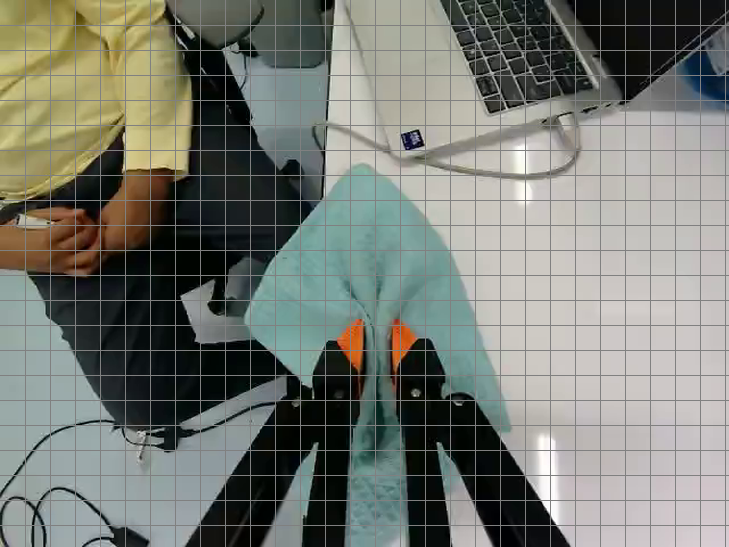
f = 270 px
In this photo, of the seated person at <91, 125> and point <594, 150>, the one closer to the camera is point <594, 150>.
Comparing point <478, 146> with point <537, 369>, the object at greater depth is point <478, 146>.
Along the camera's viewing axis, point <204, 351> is 53 cm out.
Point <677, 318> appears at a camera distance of 21 cm.
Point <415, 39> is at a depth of 27 cm.
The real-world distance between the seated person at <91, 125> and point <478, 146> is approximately 56 cm.
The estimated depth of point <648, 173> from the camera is 24 cm.
